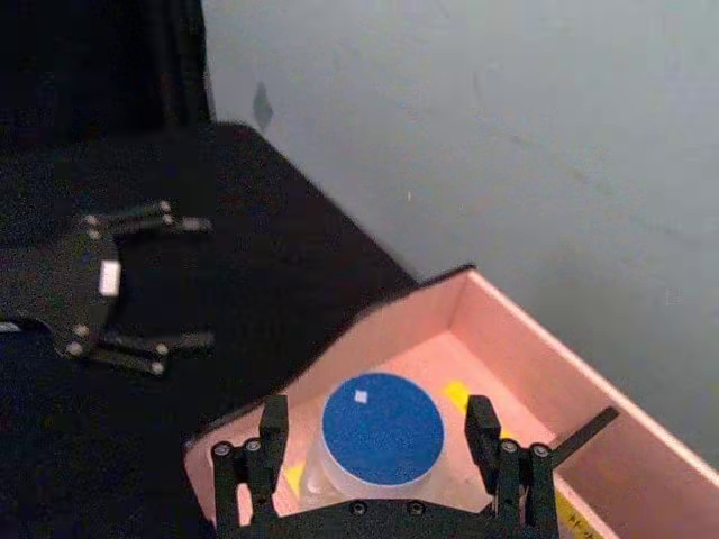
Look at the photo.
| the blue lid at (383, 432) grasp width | 51 millimeters. |
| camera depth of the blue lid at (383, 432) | 185 millimeters. |
